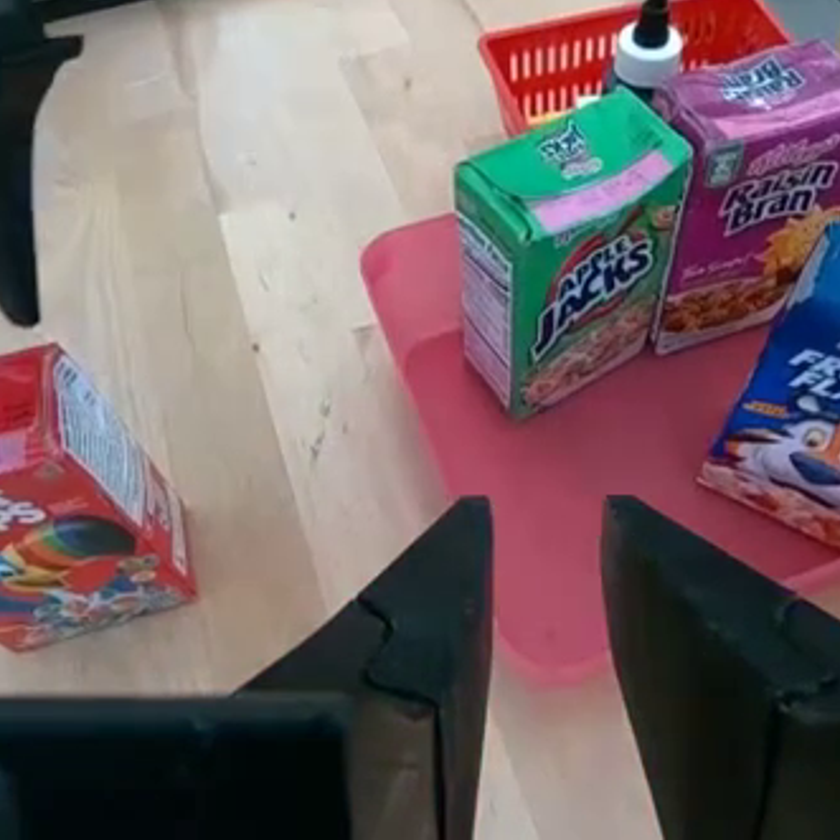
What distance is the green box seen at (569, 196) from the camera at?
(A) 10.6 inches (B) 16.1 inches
(A) 10.6 inches

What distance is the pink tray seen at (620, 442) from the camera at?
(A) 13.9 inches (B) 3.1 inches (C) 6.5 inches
(A) 13.9 inches

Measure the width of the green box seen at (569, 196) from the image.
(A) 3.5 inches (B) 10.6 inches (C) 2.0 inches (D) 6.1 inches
(A) 3.5 inches

